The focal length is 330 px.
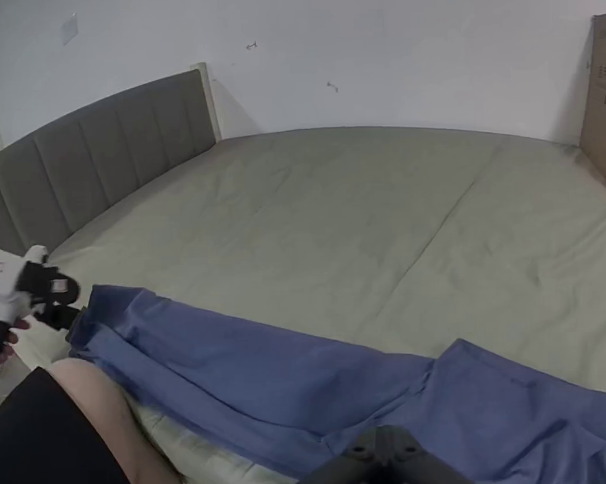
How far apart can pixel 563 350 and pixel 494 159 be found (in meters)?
0.638

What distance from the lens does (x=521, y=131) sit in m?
0.952

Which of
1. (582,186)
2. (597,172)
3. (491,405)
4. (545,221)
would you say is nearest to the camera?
(491,405)

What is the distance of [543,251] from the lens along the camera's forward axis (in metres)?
0.398

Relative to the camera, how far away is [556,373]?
23.4cm

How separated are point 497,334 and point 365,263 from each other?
0.670 ft

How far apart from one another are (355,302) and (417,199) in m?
0.299

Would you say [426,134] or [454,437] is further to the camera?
[426,134]

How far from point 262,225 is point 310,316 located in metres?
0.270

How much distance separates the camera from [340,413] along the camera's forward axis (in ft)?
0.833

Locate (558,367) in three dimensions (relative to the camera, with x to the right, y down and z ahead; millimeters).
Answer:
(251, 120, 239)

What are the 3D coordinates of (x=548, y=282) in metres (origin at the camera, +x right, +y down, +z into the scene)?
(0.316, 0.044, 0.341)

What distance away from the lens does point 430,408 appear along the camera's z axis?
235 mm

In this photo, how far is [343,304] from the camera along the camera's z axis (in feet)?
1.268

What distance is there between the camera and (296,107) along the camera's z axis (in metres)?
1.306

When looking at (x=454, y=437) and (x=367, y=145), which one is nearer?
(x=454, y=437)

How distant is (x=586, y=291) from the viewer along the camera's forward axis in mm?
313

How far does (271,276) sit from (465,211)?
0.349 metres

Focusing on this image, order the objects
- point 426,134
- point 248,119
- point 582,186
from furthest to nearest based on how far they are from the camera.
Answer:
point 248,119
point 426,134
point 582,186

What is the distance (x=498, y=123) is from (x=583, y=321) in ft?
3.099

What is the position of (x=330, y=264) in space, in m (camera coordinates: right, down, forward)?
(0.039, 0.031, 0.460)

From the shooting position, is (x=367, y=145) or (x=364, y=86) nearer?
(x=367, y=145)

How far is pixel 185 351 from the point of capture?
1.132ft
